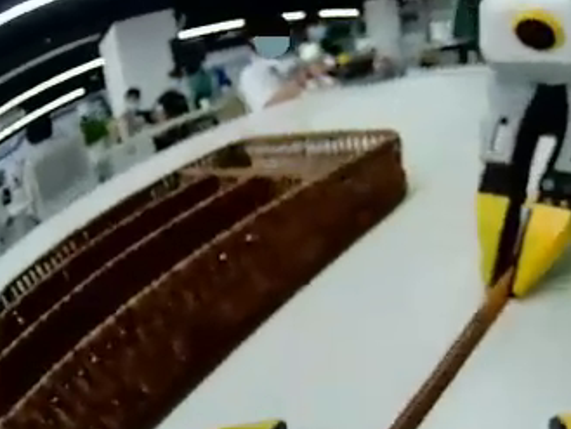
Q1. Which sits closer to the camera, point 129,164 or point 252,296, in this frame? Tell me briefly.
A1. Between point 129,164 and point 252,296, the one closer to the camera is point 252,296.

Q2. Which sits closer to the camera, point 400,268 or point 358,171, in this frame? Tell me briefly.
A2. Between point 400,268 and point 358,171, the one closer to the camera is point 400,268.

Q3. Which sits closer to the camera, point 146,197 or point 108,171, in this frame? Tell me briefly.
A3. Between point 146,197 and point 108,171, the one closer to the camera is point 146,197.

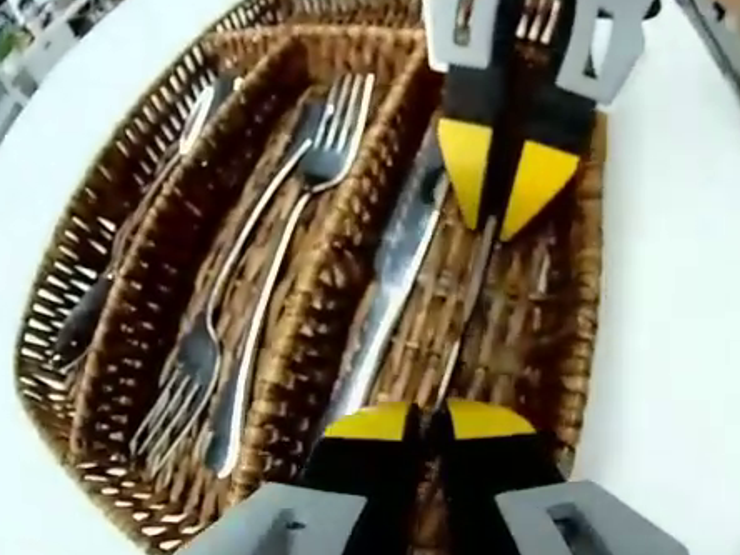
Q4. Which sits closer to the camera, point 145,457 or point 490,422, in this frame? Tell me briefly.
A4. Between point 145,457 and point 490,422, the one closer to the camera is point 490,422.

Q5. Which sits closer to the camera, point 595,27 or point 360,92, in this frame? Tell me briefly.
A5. Between point 595,27 and point 360,92, the one closer to the camera is point 595,27.

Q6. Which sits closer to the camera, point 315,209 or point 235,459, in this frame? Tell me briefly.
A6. Between point 315,209 and point 235,459, the one closer to the camera is point 235,459.

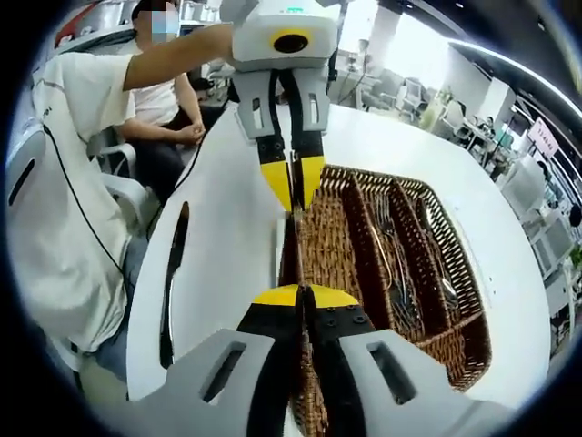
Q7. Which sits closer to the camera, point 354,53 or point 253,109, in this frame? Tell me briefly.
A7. Between point 354,53 and point 253,109, the one closer to the camera is point 253,109.

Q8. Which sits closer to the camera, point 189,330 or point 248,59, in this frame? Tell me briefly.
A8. Between point 189,330 and point 248,59, the one closer to the camera is point 248,59.

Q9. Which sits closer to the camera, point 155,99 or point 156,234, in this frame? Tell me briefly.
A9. Between point 155,99 and point 156,234, the one closer to the camera is point 156,234.

